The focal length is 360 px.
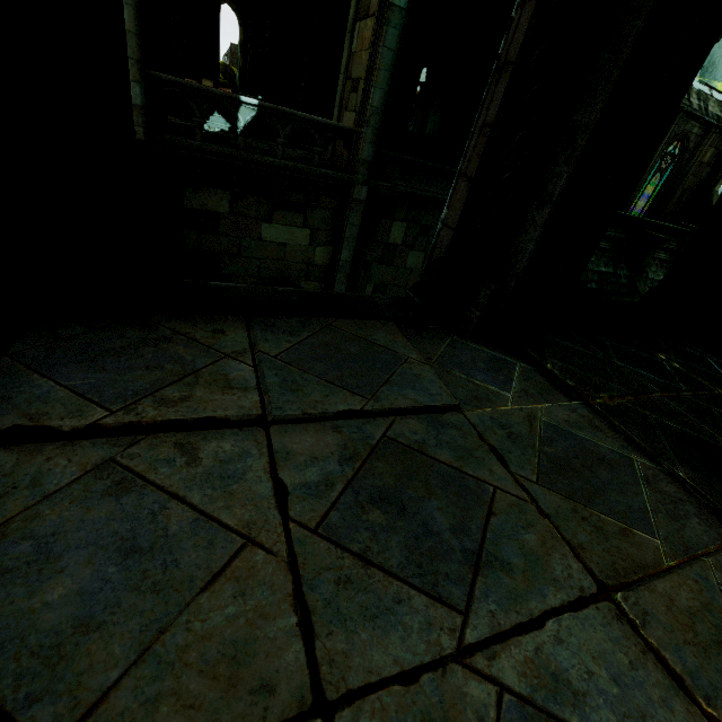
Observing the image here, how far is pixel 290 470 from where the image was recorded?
1.33m

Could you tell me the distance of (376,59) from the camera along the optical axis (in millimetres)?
9383

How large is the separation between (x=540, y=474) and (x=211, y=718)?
1437 mm

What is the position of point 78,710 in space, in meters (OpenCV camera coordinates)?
(-0.57, 0.70, 0.73)

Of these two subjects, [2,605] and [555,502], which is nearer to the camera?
[2,605]

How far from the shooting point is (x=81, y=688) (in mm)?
752

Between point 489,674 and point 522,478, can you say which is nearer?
point 489,674

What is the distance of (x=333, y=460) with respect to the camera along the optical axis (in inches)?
55.7

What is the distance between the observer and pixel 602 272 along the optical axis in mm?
15891

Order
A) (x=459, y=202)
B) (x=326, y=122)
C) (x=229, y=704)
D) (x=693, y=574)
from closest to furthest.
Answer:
1. (x=229, y=704)
2. (x=693, y=574)
3. (x=459, y=202)
4. (x=326, y=122)

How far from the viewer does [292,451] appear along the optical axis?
4.61 ft

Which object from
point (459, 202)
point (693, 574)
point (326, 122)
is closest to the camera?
point (693, 574)

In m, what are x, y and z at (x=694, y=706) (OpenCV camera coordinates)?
(0.91, 0.94, 0.99)

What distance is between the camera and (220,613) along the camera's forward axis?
3.01ft

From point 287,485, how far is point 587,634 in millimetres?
1030

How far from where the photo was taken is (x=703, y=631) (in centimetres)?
113

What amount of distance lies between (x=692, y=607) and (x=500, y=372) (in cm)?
143

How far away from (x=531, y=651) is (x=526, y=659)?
0.03 meters

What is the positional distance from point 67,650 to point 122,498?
1.27ft

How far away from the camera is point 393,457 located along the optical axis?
4.93ft

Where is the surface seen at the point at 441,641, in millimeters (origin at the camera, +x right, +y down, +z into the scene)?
(218, 759, 978)

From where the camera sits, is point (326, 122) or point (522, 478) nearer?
point (522, 478)
